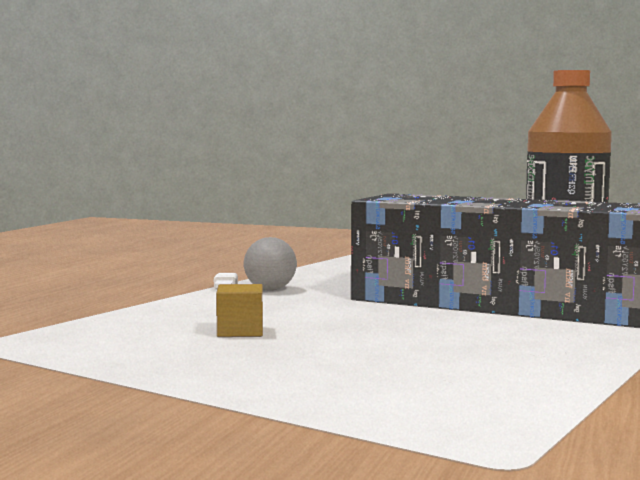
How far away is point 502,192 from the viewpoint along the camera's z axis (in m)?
4.08

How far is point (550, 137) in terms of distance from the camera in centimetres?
75.2

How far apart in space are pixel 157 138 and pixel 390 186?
107.4 cm

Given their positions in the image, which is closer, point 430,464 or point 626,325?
point 430,464

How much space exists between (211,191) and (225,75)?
20.61 inches

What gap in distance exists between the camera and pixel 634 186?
4058 millimetres

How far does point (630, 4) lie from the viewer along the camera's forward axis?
12.974ft

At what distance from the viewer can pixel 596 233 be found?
567 mm

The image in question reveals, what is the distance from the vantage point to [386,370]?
467 mm

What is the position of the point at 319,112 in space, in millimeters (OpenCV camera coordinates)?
(-2, -570, 4065)

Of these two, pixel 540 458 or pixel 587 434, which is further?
pixel 587 434

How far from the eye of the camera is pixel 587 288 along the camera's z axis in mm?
573

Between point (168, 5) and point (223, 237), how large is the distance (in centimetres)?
325.7

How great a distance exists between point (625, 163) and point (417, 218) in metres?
3.68

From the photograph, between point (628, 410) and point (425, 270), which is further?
point (425, 270)

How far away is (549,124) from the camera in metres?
0.76

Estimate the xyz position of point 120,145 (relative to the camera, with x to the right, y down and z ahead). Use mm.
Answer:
(-903, -428, 4116)
